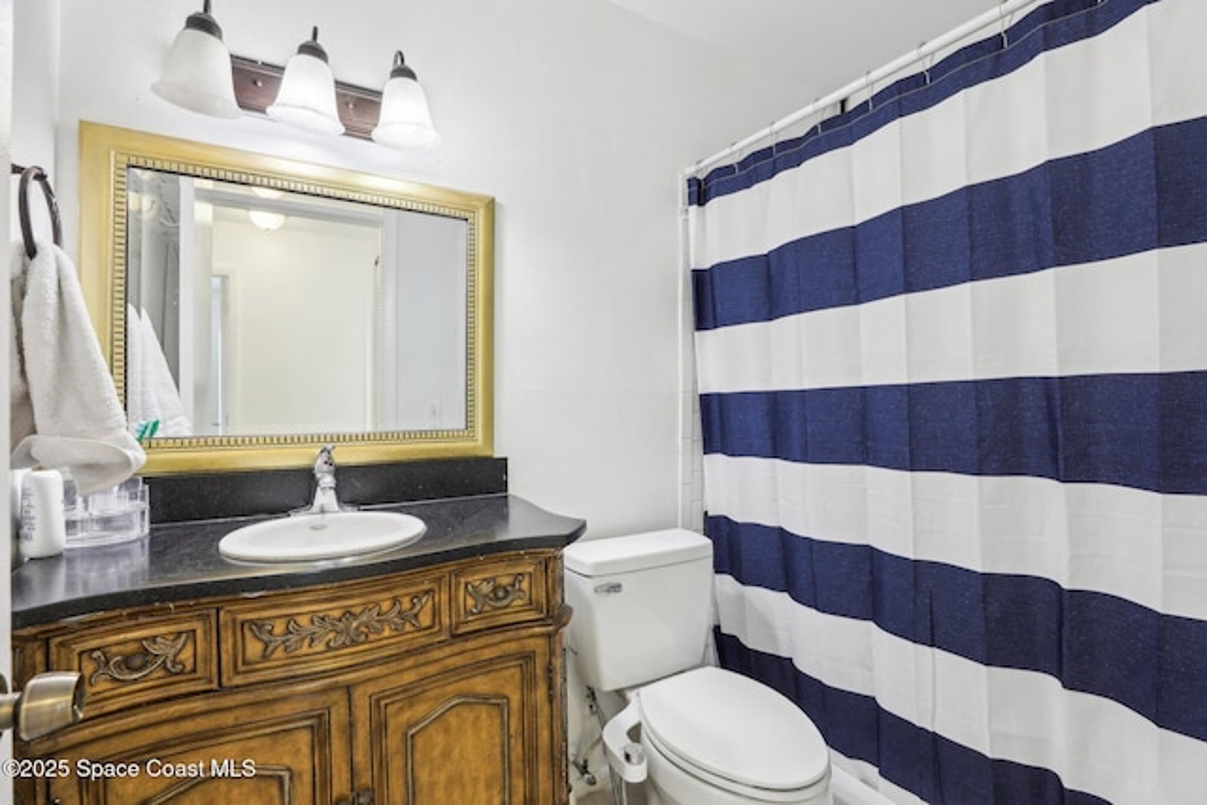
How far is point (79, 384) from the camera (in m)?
0.85
